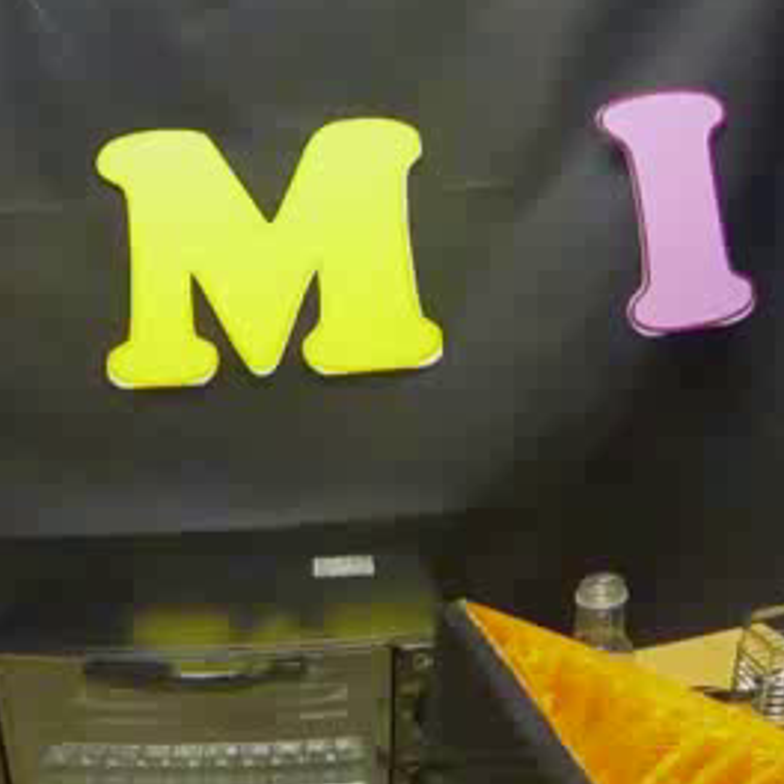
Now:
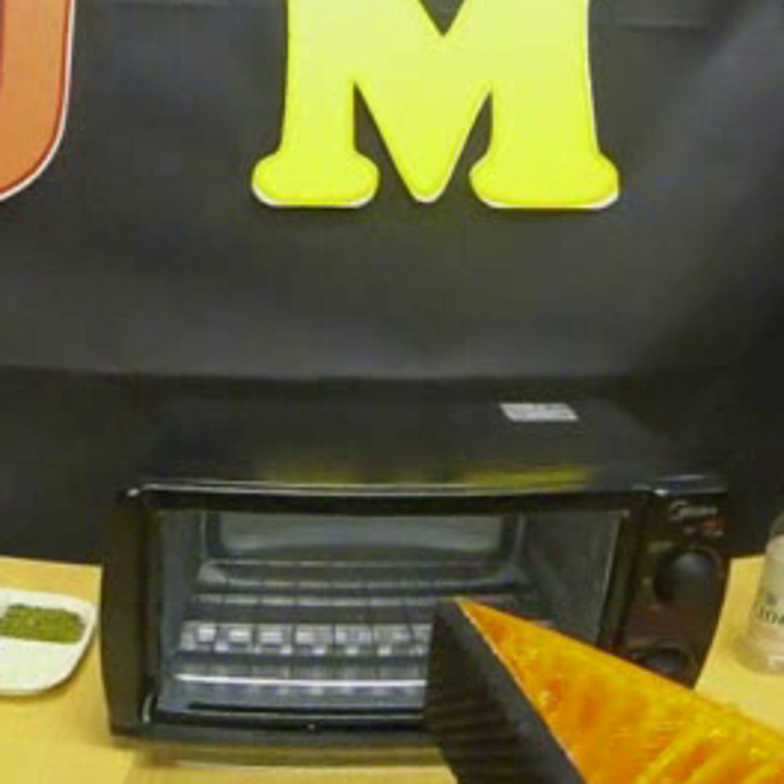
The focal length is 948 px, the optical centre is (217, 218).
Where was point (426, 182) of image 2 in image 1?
[261, 358]
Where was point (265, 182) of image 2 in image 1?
[118, 368]
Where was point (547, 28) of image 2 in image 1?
[368, 204]
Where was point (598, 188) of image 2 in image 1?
[423, 348]
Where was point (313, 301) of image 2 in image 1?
[171, 466]
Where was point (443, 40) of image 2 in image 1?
[270, 226]
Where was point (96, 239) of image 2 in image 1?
out of view
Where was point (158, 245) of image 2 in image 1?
[31, 426]
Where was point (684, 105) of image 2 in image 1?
[501, 262]
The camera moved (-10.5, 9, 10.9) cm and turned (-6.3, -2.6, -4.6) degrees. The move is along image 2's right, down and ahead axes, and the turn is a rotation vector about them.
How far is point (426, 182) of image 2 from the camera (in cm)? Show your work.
Match in image 1: (261, 358)
Lens distortion: too large to triangulate
Depth by eye ≈ 81.7 cm
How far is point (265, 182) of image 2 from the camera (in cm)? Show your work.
Match in image 1: (118, 368)
Lens distortion: too large to triangulate
Depth by eye ≈ 82.1 cm
